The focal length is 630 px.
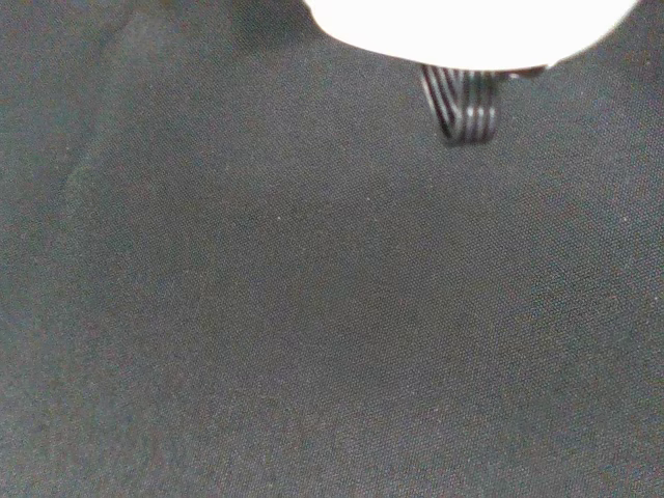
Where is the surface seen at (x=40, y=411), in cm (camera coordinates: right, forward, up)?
(-8.9, 19.3, -4.9)

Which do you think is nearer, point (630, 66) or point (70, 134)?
point (630, 66)

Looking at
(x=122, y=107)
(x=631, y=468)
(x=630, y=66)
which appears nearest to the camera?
(x=631, y=468)

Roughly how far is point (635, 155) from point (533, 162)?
1.09 inches

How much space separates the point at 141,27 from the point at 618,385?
0.607ft

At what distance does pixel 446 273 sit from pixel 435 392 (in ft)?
0.11

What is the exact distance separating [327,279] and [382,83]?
0.210 feet

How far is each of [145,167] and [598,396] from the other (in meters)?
0.15

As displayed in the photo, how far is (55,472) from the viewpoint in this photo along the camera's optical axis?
7.42 inches

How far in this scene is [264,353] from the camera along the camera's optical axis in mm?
187

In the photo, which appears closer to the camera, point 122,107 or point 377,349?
point 377,349

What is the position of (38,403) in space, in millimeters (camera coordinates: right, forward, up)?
(-90, 194, -46)

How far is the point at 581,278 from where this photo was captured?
0.18 meters

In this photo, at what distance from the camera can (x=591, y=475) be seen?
0.546 feet

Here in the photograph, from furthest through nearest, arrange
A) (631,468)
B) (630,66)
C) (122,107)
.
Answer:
1. (122,107)
2. (630,66)
3. (631,468)

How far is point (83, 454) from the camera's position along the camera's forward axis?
18.8cm

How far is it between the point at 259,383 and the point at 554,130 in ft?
0.37

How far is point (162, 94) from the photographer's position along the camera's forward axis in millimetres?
209

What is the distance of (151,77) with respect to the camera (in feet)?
0.69

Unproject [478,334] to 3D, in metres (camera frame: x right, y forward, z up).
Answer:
(0.040, 0.178, -0.024)

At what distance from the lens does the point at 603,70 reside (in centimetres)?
18.8

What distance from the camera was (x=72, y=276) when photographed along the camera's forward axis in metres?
0.20

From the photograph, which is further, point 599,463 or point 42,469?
point 42,469
